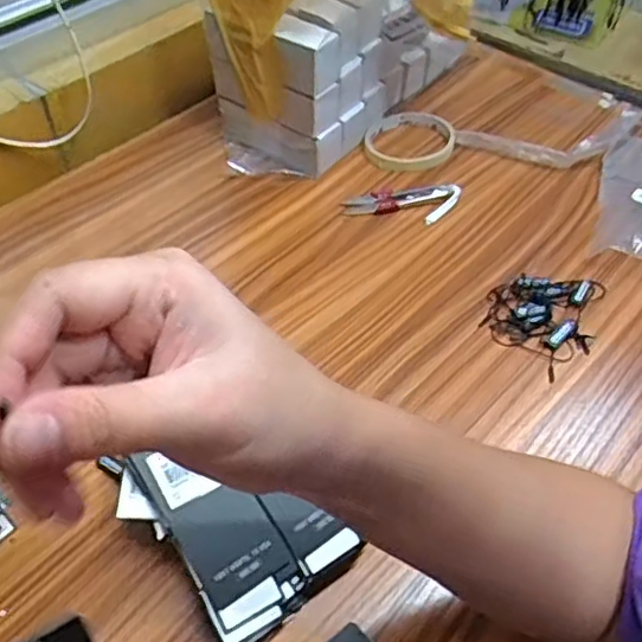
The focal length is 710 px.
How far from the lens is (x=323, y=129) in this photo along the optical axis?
638 millimetres

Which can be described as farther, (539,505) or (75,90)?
(75,90)

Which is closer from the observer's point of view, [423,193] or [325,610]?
[325,610]

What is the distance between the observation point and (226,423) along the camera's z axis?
192 mm

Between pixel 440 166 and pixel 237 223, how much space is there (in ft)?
0.674

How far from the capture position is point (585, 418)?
1.633 ft

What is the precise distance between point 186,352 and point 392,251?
423 millimetres

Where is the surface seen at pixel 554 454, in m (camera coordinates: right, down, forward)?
(0.158, 0.090, 0.485)

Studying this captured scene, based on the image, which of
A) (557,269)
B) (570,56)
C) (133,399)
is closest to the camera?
(133,399)

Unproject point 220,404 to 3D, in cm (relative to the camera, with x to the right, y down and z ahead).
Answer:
(-2.7, 2.3, 19.2)

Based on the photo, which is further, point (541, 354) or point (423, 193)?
point (423, 193)

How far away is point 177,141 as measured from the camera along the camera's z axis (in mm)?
704

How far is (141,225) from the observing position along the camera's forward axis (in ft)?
2.090

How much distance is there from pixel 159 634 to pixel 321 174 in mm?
424

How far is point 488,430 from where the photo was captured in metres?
0.492

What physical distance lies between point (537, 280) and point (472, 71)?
0.320 m

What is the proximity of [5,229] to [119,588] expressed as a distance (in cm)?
36.3

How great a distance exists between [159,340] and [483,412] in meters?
0.344

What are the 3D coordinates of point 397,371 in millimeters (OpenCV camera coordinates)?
(55, 36, 515)

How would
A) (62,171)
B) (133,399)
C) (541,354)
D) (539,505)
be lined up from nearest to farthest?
1. (133,399)
2. (539,505)
3. (541,354)
4. (62,171)

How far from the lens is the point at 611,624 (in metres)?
0.337

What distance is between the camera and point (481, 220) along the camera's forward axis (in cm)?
62.8

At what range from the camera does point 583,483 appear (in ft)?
1.160
